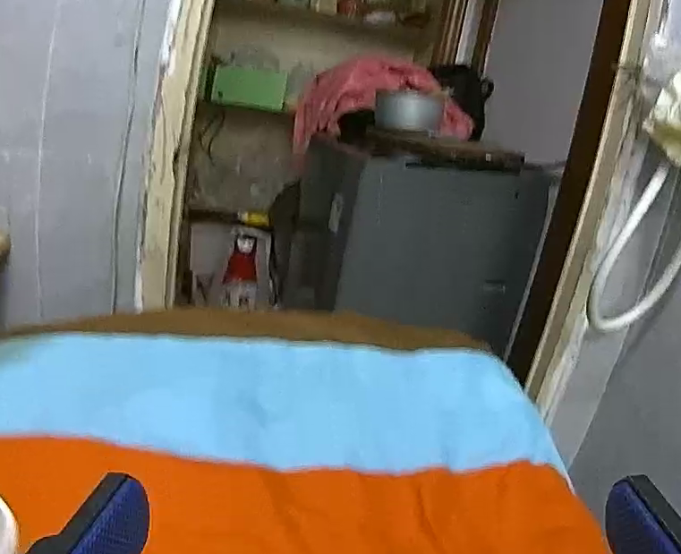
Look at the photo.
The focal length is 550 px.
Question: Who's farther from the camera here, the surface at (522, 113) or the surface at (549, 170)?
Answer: the surface at (522, 113)

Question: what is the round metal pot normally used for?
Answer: cooking or holding food

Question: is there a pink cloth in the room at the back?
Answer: yes, a pink cloth is bunched up in the back room.

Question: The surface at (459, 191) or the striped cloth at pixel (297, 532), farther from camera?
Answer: the surface at (459, 191)

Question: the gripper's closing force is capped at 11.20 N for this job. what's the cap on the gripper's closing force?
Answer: 11.20 N

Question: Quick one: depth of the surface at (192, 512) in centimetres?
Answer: about 30 cm

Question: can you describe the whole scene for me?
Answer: the view looks over a surface covered in blue and orange fabric toward an open doorway with worn, peeling paint. beyond it there's a big grey cabinet-like unit with a pot and cloth on top, next to shelves holding a green box and other odds and ends. the walls are grey, and a white hose or pipe loops down on the right.

